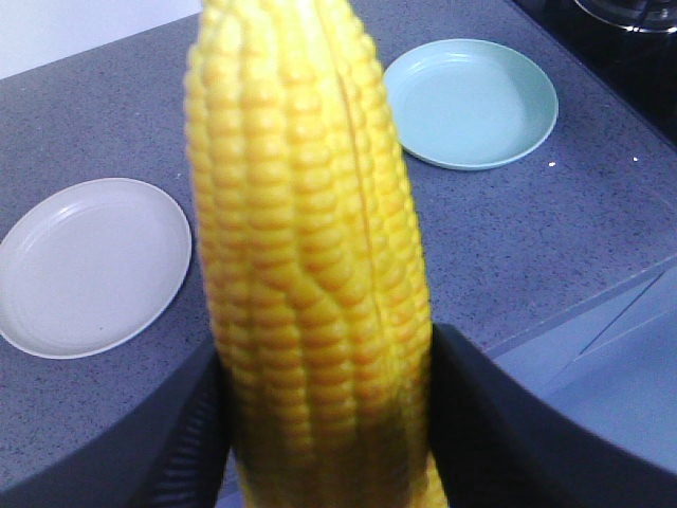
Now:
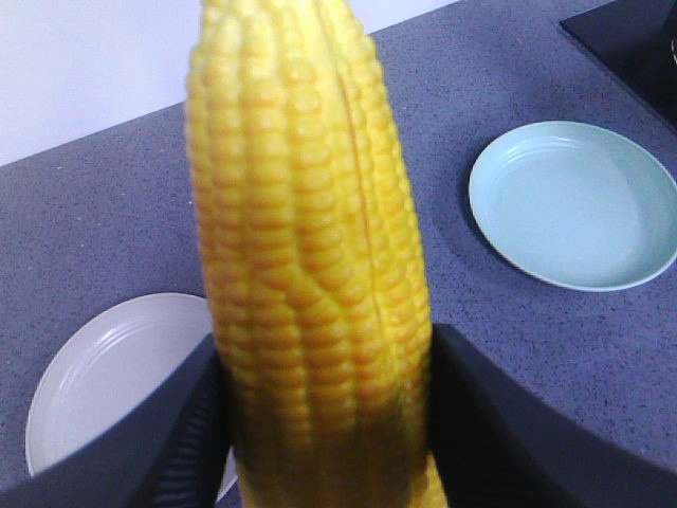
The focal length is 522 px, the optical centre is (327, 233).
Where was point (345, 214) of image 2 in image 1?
moved
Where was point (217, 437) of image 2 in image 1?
on the gripper
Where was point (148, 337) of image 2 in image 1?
[95, 214]
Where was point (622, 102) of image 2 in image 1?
[521, 26]
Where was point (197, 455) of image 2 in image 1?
on the gripper
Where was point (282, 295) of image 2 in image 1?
moved
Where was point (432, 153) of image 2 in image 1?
hidden
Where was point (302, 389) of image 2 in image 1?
moved
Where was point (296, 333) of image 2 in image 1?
moved
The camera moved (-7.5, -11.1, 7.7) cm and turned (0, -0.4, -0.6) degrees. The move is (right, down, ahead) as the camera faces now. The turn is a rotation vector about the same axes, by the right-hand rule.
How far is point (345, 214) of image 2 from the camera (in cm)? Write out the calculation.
Match in image 1: it moved, so can't triangulate
Depth: about 8.8 cm
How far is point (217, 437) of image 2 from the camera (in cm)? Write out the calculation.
Match in image 1: it moves with the camera, so can't triangulate
Depth: about 9.6 cm
